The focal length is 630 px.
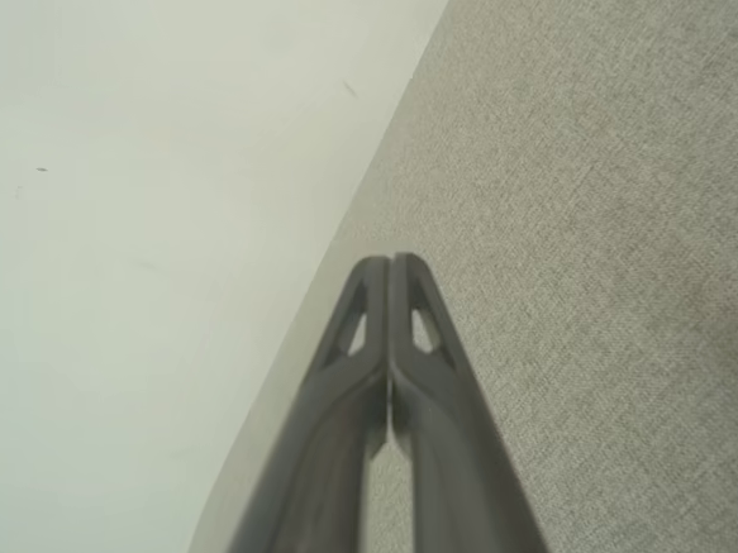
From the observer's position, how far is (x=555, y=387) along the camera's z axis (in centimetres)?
20.2

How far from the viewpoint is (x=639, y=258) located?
185 millimetres

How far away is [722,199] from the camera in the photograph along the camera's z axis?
0.16 metres

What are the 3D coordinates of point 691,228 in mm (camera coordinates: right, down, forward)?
(92, -14, 171)

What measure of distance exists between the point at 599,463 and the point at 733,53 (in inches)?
4.93

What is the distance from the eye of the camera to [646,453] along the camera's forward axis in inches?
6.45

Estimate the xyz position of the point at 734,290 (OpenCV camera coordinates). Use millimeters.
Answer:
(94, 4, 153)

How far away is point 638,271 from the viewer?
184 millimetres

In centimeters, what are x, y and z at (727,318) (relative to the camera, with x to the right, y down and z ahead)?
(9.1, 1.1, 15.2)

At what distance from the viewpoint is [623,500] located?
0.545 ft

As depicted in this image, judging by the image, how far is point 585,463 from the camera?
18.2 cm

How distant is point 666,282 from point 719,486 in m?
0.06

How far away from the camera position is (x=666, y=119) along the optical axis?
0.612ft

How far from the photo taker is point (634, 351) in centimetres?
17.6
